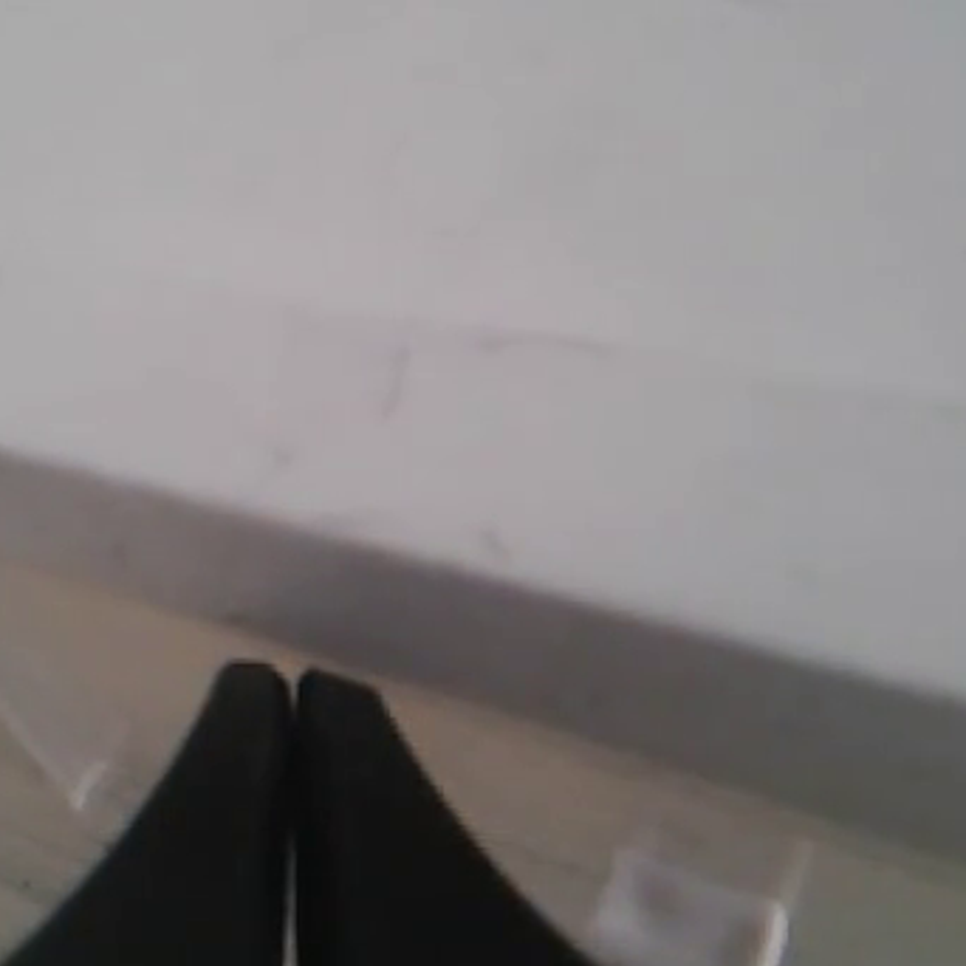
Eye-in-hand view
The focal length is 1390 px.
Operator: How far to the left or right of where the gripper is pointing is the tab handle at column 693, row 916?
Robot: Right by 33 mm.
